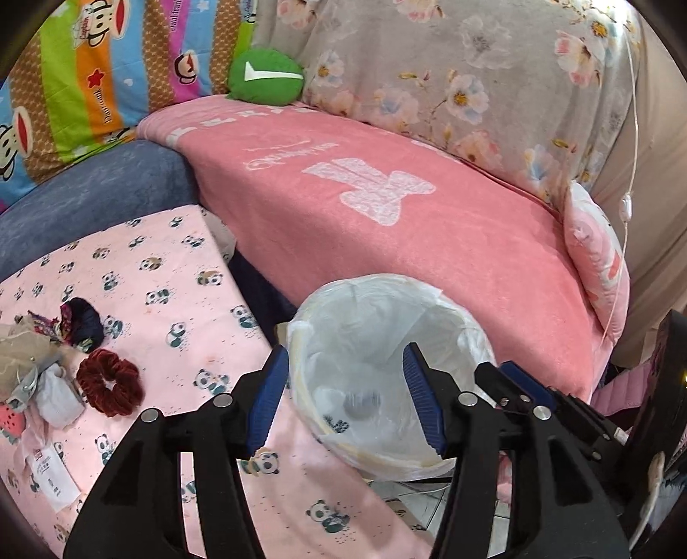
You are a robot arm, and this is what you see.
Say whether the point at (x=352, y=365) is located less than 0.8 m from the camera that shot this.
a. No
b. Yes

b

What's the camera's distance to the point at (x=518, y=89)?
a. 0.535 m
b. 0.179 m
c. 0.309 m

a

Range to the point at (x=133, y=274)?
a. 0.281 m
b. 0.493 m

a

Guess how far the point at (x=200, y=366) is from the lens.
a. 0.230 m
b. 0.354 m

a

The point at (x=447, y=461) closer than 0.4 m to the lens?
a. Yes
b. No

a

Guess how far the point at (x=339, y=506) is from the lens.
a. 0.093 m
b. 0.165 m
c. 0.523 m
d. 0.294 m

b

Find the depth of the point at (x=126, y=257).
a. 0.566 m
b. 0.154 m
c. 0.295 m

c

